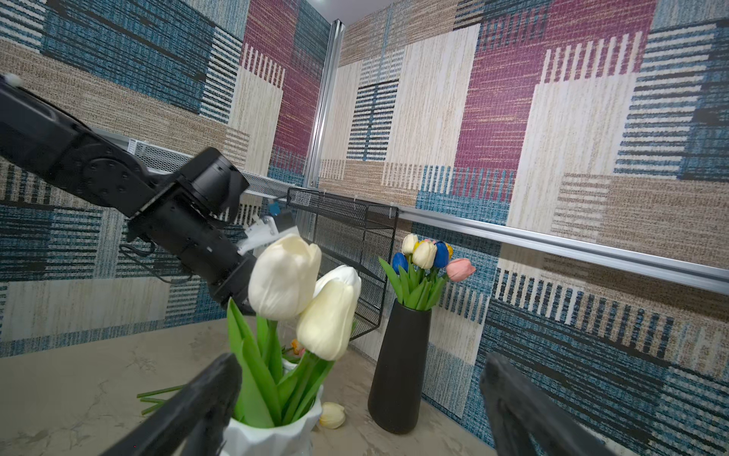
In three-dimensional space, how far apart are the cream tulip near column 282, row 284 and the black vase near column 393, row 404, in cm? 44.4
camera to the black vase near column 393, row 404 distance pls
(Unit: cm) 46.5
need width of the cream tulip near column 282, row 284
(Unit: cm) 3.3
How much jaw opening does the black vase near column 393, row 404 require, in cm? 8.8
